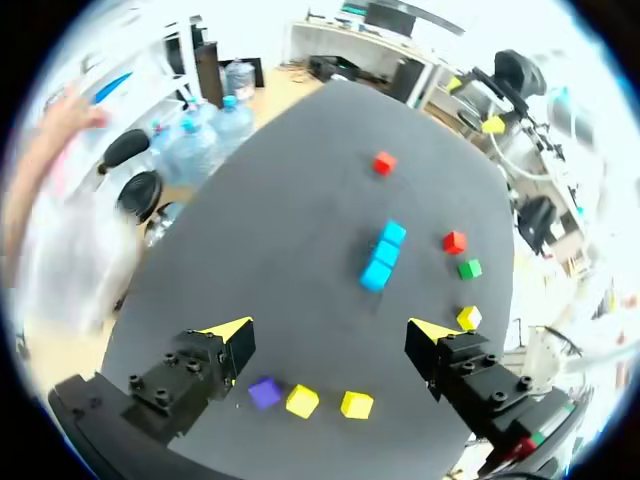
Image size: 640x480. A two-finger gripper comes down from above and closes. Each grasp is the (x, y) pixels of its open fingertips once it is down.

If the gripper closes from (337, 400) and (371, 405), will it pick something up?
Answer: Yes

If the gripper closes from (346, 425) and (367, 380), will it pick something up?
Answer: Yes

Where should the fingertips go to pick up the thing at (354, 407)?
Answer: [[331, 394], [378, 406]]

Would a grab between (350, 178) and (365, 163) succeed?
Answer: No

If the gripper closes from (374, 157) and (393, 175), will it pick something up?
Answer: Yes

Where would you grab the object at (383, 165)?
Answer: [[371, 160], [394, 174]]

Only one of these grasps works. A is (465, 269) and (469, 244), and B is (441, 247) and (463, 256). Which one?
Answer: B

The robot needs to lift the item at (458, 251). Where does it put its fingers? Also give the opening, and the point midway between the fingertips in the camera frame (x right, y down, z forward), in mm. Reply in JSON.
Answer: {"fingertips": [[449, 230], [452, 259]], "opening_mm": 62, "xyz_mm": [228, 0, 349]}

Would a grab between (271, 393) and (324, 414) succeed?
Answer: No

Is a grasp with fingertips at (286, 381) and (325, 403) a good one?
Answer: Yes

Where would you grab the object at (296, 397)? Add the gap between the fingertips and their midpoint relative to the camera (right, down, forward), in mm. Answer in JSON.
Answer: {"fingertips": [[285, 380], [324, 409]], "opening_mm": 66, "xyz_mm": [-32, 194, 218]}

